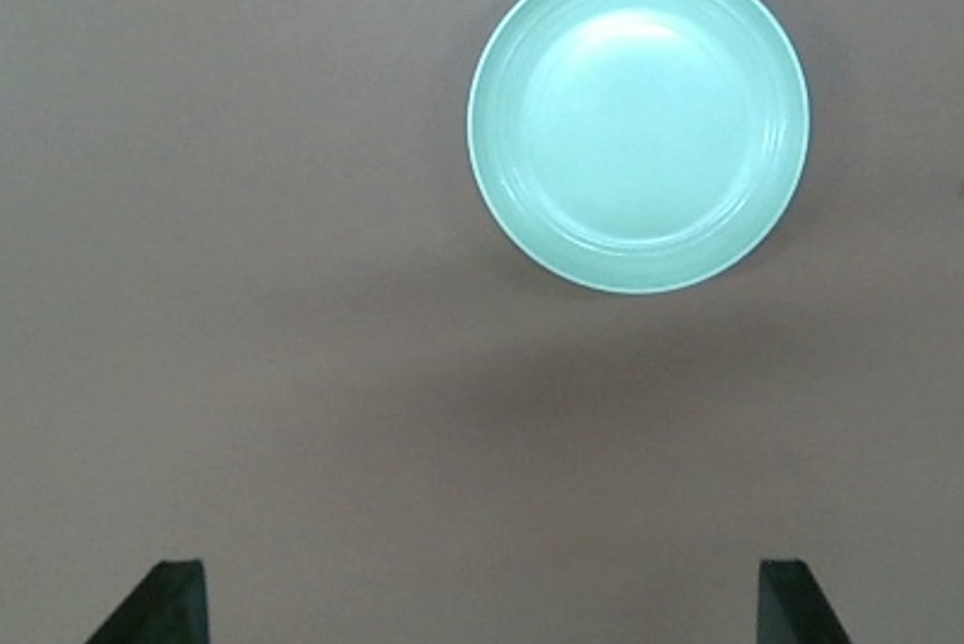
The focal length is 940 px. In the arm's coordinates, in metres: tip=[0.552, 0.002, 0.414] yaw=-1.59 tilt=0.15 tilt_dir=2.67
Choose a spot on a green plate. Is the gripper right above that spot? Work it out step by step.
Green plate: pixel (637, 102)
Where the gripper would land: (574, 177)
Gap right in the picture ≈ 0.038 m
Gap up in the picture ≈ 0.044 m
Picture right, in the arm's axes = (cos(yaw), sin(yaw)) = (cos(-1.59), sin(-1.59)) = (-0.019, -1.000)
Picture up, in the arm's axes = (-sin(yaw), cos(yaw)) = (1.000, -0.019)
Move = gap right × picture right + gap up × picture up = 0.038 × (-0.019, -1.000) + 0.044 × (1.000, -0.019) = (0.043, -0.039) m
New position = tip + move = (0.552, 0.002) + (0.043, -0.039) = (0.595, -0.037) m
Length of the move = √(0.043² + (-0.039)²) = 0.058 m
Lined up (within 0.02 m)? 0.058 ≥ 0.02, so no
